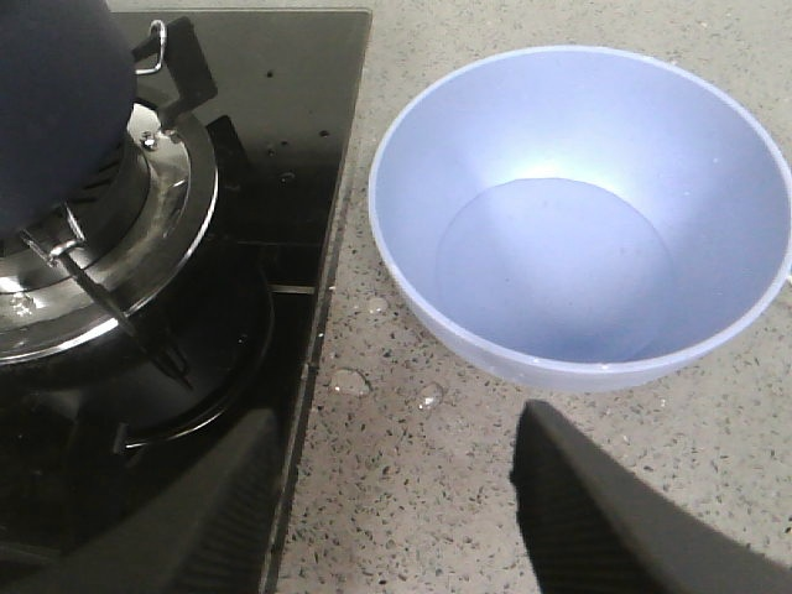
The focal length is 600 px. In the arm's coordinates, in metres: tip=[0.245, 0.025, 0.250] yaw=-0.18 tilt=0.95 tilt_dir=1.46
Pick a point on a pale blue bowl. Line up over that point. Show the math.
Pale blue bowl: at (583, 210)
Going straight down, the gripper lands at: (443, 564)
Offset right in the image ~ 0.079 m
Offset up in the image ~ 0.148 m
Image right, in the arm's axes = (cos(yaw), sin(yaw)) = (cos(-0.18), sin(-0.18)) = (0.984, -0.179)
Image up, in the arm's axes = (-sin(yaw), cos(yaw)) = (0.179, 0.984)
Move = offset right * image right + offset up * image up = 0.079 * (0.984, -0.179) + 0.148 * (0.179, 0.984) = (0.104, 0.131) m
Target = tip + move = (0.245, 0.025) + (0.104, 0.131) = (0.349, 0.156) m
Length of the move = sqrt(0.104**2 + 0.131**2) = 0.167 m
Already lined up (within 0.02 m)? 0.167 >= 0.02, so no
